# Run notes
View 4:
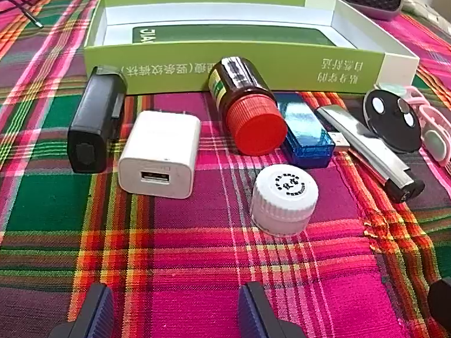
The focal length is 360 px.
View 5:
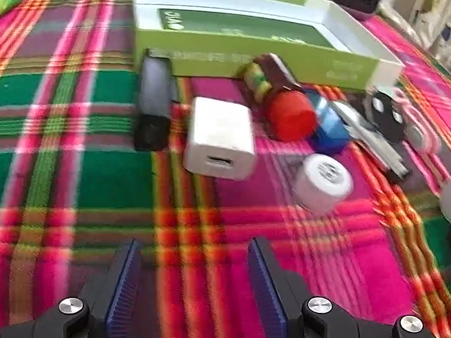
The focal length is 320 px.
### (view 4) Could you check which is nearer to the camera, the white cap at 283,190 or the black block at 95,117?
Closer: the white cap

